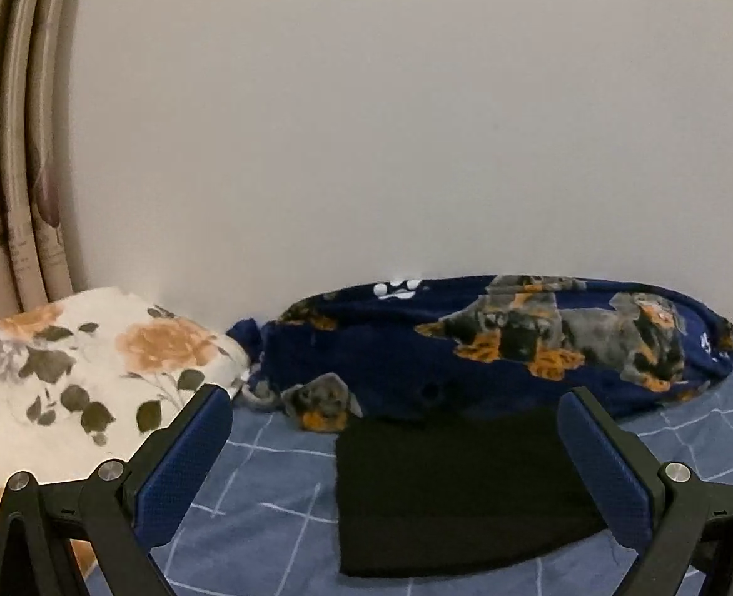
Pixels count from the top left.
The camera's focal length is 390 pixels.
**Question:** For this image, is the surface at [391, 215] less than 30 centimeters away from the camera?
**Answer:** no

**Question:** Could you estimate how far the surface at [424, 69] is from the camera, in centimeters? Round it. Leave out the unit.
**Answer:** 51

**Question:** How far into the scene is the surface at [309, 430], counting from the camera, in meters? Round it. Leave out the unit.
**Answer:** 0.52

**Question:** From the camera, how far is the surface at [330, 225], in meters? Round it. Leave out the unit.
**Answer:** 0.62

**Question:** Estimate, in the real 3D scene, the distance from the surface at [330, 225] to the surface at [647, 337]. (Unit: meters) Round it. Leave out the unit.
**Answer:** 0.52

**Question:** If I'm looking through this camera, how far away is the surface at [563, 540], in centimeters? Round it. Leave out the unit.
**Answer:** 29

